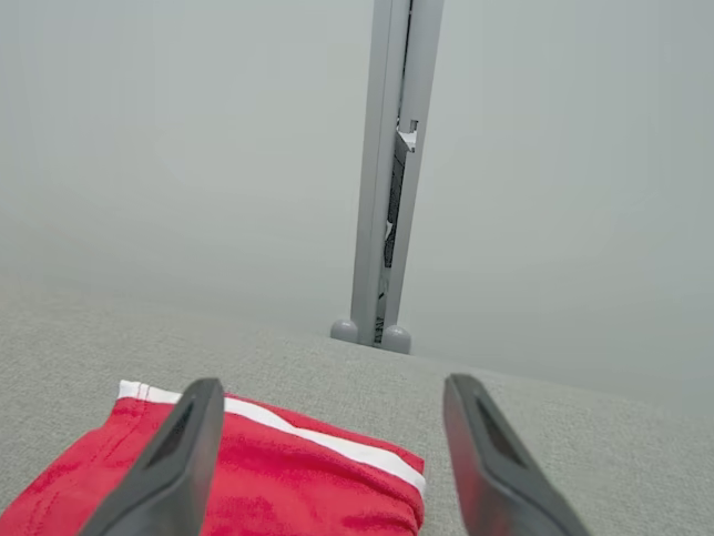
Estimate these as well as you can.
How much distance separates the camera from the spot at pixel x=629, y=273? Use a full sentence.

From the viewpoint of this photo, the spot at pixel x=629, y=273 is 0.664 m away.

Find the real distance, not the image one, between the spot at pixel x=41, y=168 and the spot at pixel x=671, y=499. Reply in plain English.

Straight-line distance, the spot at pixel x=41, y=168 to the spot at pixel x=671, y=499: 0.851 m.

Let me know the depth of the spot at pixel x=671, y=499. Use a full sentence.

The z-distance from the camera to the spot at pixel x=671, y=499 is 0.314 m.

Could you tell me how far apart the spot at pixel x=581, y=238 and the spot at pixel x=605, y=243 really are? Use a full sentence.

The straight-line distance between the spot at pixel x=581, y=238 and the spot at pixel x=605, y=243 is 0.028 m.

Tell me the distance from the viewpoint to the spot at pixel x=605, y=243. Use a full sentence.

From the lens, the spot at pixel x=605, y=243 is about 0.659 m away.

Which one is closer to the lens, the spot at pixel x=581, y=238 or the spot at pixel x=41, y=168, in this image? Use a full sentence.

Depth-wise, of the spot at pixel x=581, y=238 and the spot at pixel x=41, y=168, the nearer is the spot at pixel x=581, y=238.

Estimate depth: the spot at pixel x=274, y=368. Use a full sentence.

The estimated depth of the spot at pixel x=274, y=368 from the camera is 0.399 m.

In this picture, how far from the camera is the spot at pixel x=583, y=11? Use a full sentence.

The scene depth at the spot at pixel x=583, y=11 is 0.589 m.

